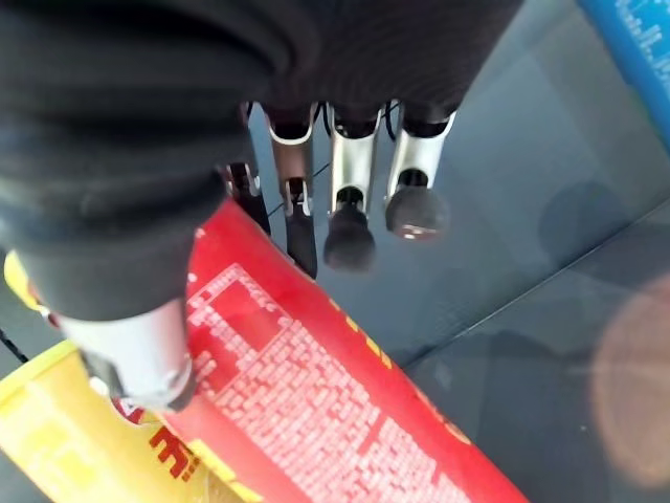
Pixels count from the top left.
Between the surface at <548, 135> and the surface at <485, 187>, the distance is 0.08 m.
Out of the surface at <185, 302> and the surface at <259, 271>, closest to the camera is the surface at <185, 302>.
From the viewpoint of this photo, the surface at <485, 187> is 0.36 m away.
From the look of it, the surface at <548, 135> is 0.35 m from the camera.
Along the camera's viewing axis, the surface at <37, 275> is 0.05 m out.
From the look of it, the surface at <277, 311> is 0.10 m from the camera.
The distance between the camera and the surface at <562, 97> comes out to 0.34 m.
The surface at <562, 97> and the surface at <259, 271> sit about 0.40 m from each other.
